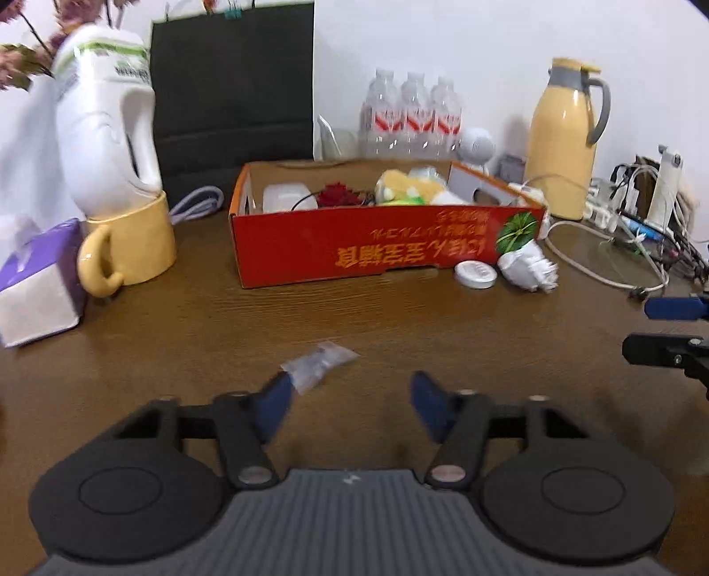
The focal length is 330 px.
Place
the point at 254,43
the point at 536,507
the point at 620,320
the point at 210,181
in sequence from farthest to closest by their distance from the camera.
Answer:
the point at 210,181, the point at 254,43, the point at 620,320, the point at 536,507

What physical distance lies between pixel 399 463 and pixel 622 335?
0.257 m

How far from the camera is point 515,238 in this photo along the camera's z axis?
1.064ft

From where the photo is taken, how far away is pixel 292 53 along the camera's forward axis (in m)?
0.374

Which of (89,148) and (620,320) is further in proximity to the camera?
(620,320)

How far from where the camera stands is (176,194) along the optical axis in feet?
1.446

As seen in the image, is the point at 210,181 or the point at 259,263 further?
the point at 210,181

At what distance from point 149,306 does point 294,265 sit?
140 millimetres

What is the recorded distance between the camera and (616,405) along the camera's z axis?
17.4 cm

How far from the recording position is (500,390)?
19.5 cm

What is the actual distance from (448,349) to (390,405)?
0.221 feet

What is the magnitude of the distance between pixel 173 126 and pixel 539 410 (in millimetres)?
524

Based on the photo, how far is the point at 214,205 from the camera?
44.5 centimetres

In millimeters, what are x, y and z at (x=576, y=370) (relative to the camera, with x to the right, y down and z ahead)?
(172, 57, 207)

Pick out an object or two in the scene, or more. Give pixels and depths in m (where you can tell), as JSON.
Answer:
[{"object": "wooden table", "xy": [399, 319], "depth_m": 0.257}, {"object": "red cardboard box", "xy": [372, 248], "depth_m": 0.291}, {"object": "small clear plastic packet", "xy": [319, 361]}]

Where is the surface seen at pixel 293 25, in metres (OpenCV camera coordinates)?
(-0.083, -0.386, 0.350)

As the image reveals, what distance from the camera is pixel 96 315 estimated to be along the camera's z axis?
0.797ft

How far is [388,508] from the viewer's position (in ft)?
0.162
